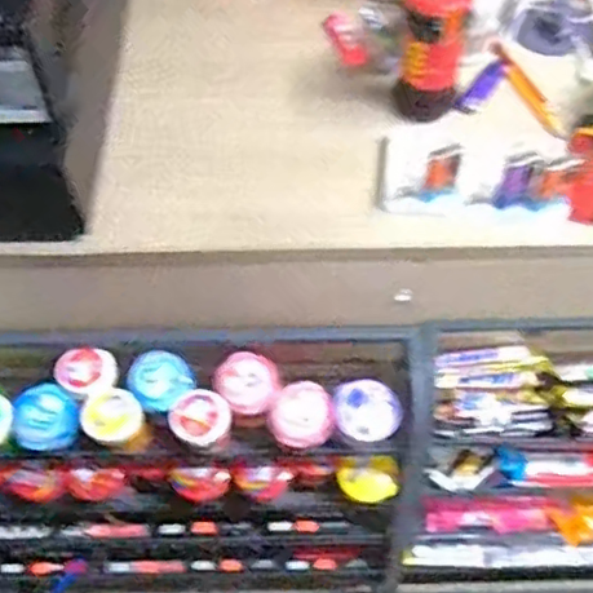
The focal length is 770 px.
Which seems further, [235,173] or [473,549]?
[473,549]

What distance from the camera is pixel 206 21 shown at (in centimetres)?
89.4

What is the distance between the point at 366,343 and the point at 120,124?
0.337m

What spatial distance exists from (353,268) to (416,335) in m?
0.127

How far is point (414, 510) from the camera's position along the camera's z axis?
1026 millimetres

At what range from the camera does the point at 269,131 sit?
2.656ft

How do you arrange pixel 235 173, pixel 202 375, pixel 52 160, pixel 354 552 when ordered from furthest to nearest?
1. pixel 354 552
2. pixel 202 375
3. pixel 235 173
4. pixel 52 160

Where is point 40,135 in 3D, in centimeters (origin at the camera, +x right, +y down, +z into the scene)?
(-22.0, -13.9, 67.1)

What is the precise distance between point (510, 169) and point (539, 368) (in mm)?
256

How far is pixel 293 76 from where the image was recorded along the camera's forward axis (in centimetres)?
85.4

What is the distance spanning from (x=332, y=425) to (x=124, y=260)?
26.6 cm

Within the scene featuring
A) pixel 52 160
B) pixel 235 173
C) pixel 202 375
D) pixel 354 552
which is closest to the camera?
pixel 52 160

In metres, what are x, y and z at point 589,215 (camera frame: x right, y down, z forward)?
(0.271, -0.075, 0.710)

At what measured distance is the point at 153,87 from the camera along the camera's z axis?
0.836 m

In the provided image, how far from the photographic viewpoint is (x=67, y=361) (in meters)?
0.804

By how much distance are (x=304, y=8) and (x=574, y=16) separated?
0.988 ft

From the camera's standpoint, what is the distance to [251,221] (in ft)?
2.365

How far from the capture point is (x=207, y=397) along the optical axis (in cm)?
78.8

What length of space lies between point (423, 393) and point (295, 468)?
17.2 centimetres

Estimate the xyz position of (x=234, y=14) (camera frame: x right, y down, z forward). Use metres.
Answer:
(-0.072, -0.326, 0.898)

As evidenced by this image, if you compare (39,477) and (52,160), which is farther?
(39,477)

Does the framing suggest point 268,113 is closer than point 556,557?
Yes

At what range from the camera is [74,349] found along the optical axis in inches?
32.13
